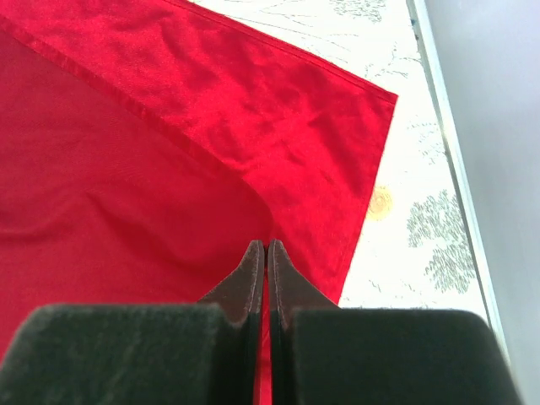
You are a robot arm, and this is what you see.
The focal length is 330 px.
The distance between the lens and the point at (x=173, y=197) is 227 mm.
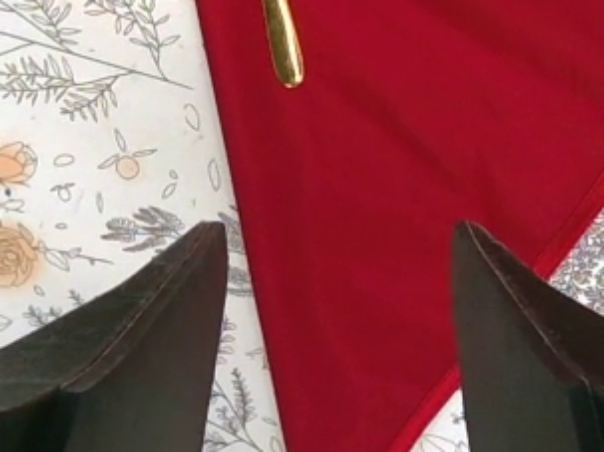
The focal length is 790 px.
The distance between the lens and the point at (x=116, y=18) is 301 mm.
